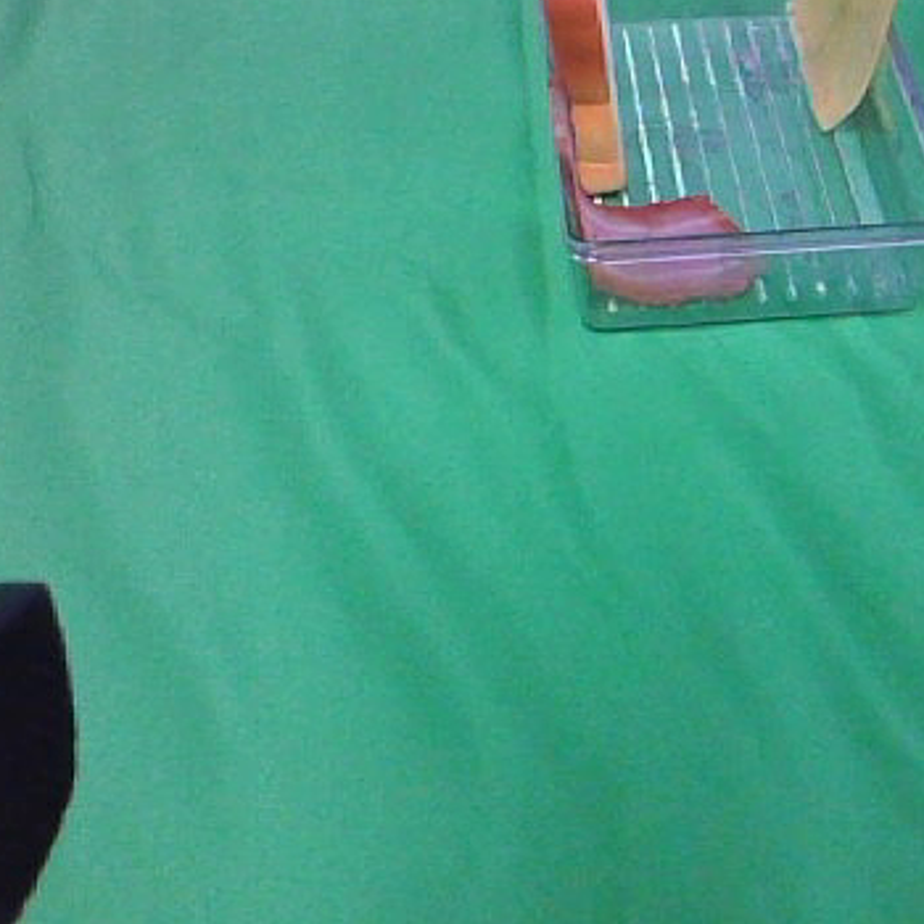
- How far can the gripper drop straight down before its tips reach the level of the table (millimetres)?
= 243
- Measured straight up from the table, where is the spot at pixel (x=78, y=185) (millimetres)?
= 0
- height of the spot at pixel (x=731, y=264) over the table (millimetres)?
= 32
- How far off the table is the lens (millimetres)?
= 357
